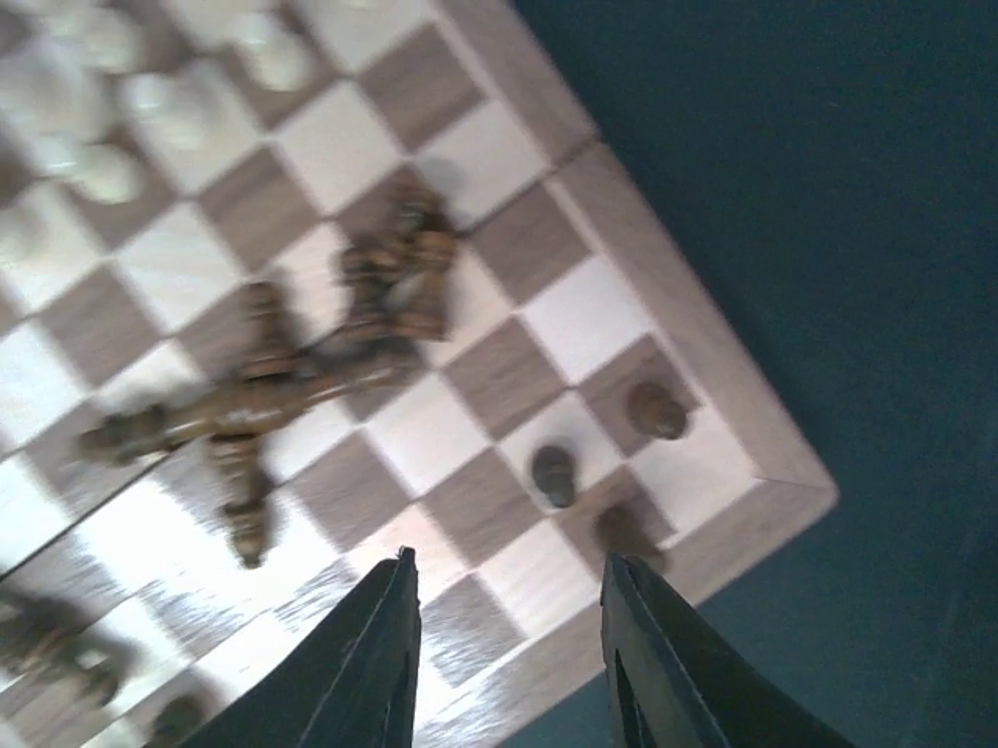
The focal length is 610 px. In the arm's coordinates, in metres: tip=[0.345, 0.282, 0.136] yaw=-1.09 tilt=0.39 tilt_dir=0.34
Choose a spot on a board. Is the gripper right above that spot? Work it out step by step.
Board: pixel (683, 310)
Spot straight below the gripper: (490, 459)
Offset right in the image ≈ 0.061 m
Offset up in the image ≈ 0.047 m
Image right, in the arm's axes = (cos(yaw), sin(yaw)) = (cos(-1.09), sin(-1.09)) = (0.462, -0.887)
Image up, in the arm's axes = (-sin(yaw), cos(yaw)) = (0.887, 0.462)
Move = offset right × image right + offset up × image up = 0.061 × (0.462, -0.887) + 0.047 × (0.887, 0.462) = (0.070, -0.032) m
New position = tip + move = (0.345, 0.282) + (0.070, -0.032) = (0.415, 0.250) m
Length of the move = √(0.070² + (-0.032)²) = 0.077 m
Lined up (within 0.02 m)? 0.077 ≥ 0.02, so no
